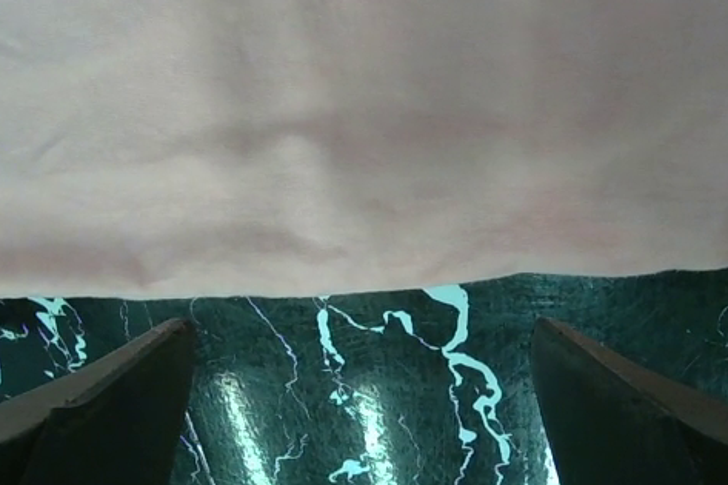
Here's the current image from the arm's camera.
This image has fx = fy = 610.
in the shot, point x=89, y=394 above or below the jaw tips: below
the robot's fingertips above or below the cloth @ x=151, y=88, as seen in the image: below
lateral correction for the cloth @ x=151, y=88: left
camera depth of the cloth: 198 mm
